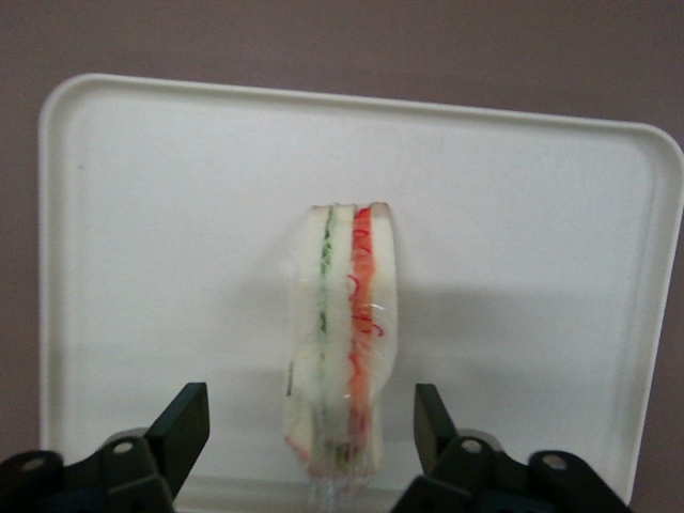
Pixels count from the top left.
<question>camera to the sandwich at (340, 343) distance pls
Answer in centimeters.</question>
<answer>19.7 cm</answer>
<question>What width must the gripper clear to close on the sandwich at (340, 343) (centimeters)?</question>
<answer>5.3 cm</answer>
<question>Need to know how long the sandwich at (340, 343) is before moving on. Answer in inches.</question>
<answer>6.0 in</answer>
